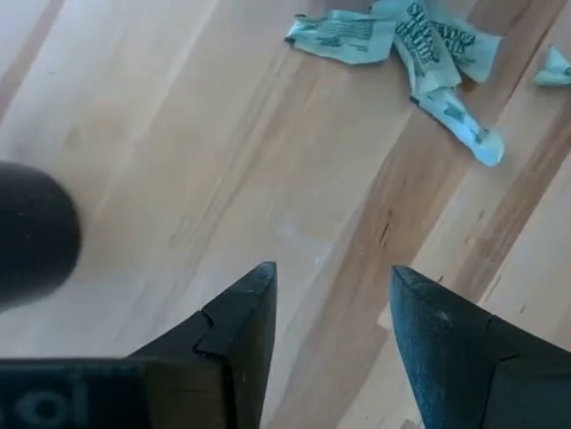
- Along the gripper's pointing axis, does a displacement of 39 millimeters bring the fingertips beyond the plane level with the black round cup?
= no
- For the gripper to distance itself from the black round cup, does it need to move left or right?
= right
